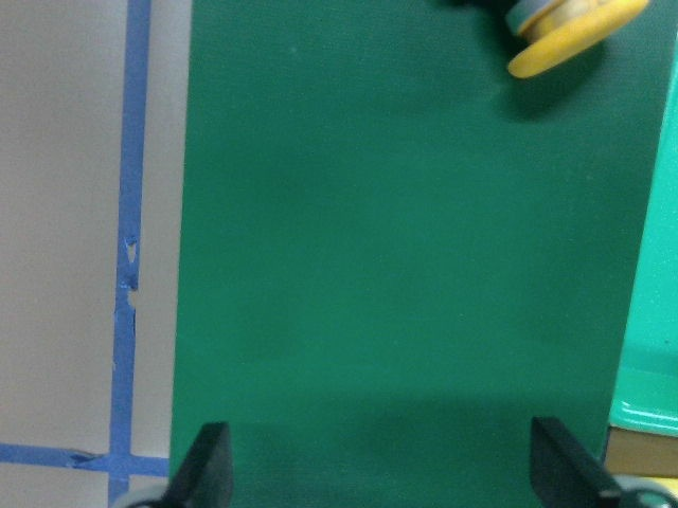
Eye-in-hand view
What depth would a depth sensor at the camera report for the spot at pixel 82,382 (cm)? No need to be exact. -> 23 centimeters
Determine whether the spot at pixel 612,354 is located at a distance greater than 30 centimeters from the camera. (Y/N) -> N
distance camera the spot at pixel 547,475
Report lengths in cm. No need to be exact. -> 13 centimeters
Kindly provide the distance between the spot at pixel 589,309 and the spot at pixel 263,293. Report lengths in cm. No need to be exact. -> 11 centimeters
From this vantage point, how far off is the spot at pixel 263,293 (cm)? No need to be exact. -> 16 centimeters
